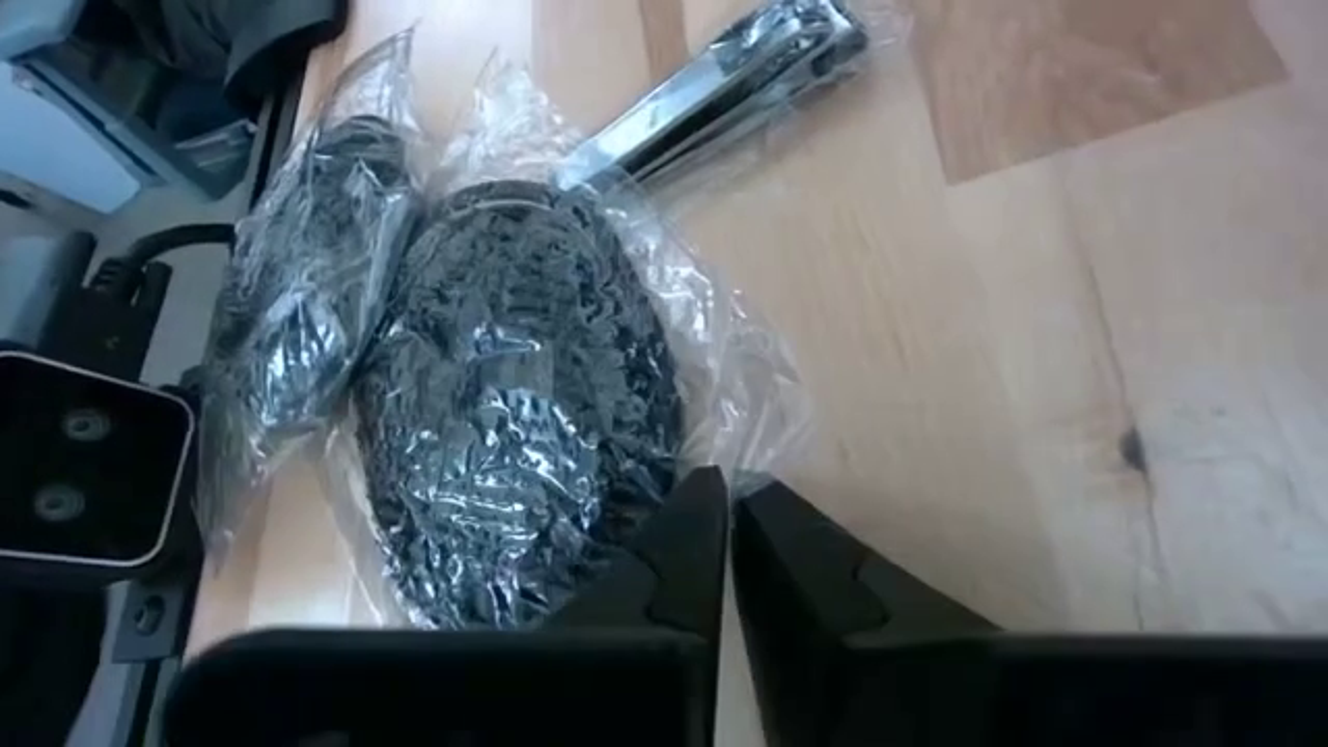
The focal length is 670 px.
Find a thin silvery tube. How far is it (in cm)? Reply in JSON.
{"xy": [706, 88], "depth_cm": 12.7}
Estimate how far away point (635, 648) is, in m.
0.035
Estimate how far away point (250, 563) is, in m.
0.151
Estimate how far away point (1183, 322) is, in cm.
8.6
